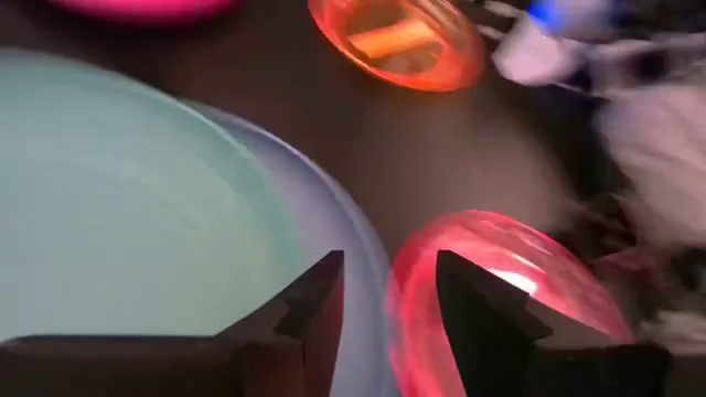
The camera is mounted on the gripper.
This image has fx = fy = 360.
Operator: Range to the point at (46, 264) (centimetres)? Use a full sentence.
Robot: The distance between the lens and the point at (46, 264) is 15.0 centimetres.
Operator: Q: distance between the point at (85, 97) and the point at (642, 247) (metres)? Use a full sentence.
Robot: Taking depth into account, the point at (85, 97) and the point at (642, 247) are 0.386 metres apart.
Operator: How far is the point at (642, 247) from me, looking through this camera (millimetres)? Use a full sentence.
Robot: The point at (642, 247) is at a depth of 272 millimetres.
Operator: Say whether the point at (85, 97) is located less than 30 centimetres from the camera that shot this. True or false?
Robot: True
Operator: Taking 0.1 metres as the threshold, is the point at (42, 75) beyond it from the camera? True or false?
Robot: True
